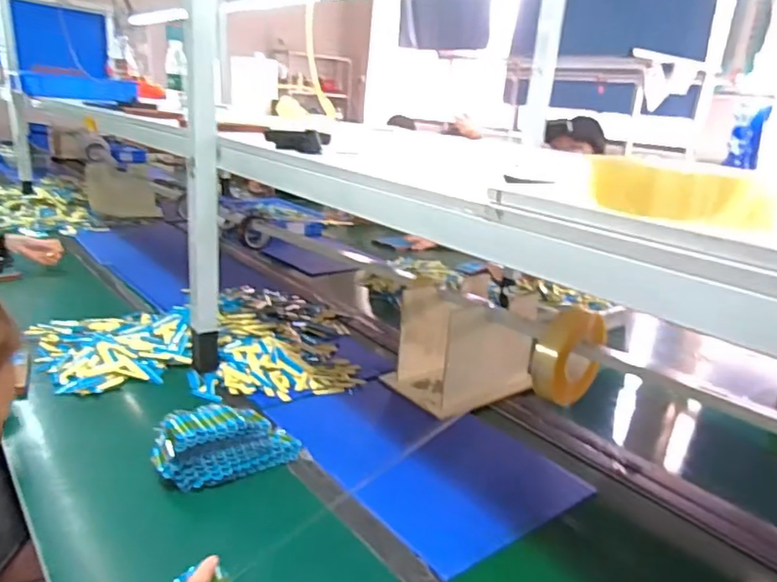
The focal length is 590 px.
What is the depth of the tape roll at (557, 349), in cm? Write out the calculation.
Edges: (581, 308), (555, 404)
Actual span ≈ 17.5 cm
Span in the image = √((581 - 555)² + (404 - 308)²) = 99 px
Distance = focal length × actual span / span in the image = 590 × 17.5 / 99 = 104.3 cm
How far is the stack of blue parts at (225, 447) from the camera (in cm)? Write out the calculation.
Edges: (156, 472), (299, 441)
Actual span ≈ 22.7 cm
Span in the image = √((299 - 156)² + (472 - 441)²) = 146 px
Distance = focal length × actual span / span in the image = 590 × 22.7 / 146 = 91.7 cm
